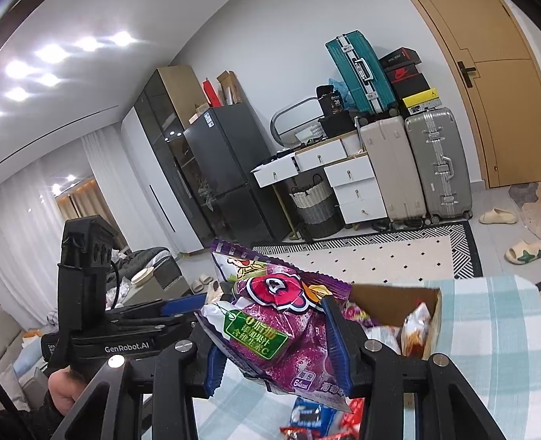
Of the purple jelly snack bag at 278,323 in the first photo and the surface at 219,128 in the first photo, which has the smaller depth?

purple jelly snack bag at 278,323 in the first photo

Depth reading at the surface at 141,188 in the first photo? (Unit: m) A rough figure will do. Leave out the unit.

3.3

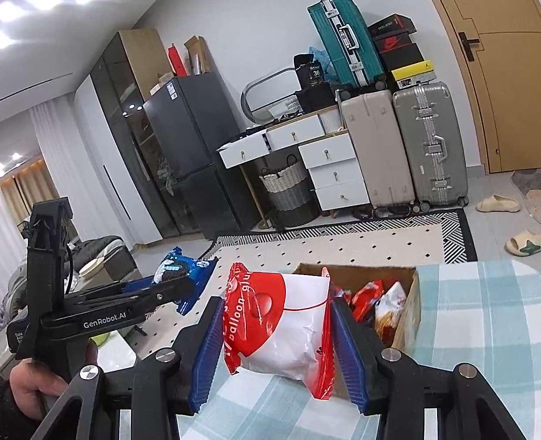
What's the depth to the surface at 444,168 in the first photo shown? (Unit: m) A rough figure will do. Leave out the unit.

1.2

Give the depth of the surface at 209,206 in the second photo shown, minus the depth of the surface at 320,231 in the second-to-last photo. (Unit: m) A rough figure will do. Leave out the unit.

0.4

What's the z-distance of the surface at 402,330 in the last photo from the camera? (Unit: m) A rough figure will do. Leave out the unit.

0.2

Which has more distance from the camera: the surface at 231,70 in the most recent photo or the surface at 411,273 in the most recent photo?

surface at 231,70 in the most recent photo

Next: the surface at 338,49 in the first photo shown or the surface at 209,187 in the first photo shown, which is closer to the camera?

surface at 338,49 in the first photo shown

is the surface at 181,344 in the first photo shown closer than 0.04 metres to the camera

No

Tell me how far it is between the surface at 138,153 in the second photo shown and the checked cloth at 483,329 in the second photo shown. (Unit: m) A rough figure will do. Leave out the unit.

3.0

